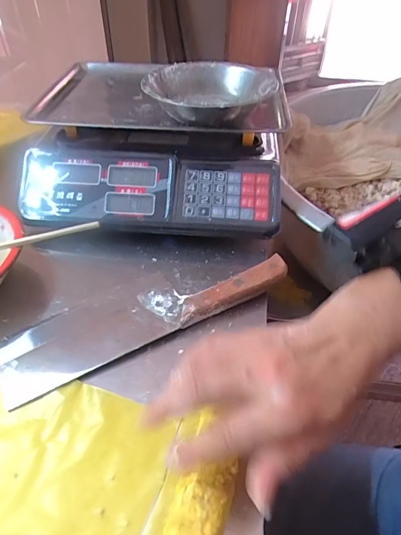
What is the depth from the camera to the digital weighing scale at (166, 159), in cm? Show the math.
Opposite edges: (25, 114), (288, 128)
Real size across the line of sight ≈ 37.6 cm
Apparent size = sqrt((288 - 25)^2 + (128 - 114)^2) = 263 px
Focal length ≈ 380 px
Distance = focal length * real size / apparent size = 380 * 37.6 / 263 = 54.3 cm
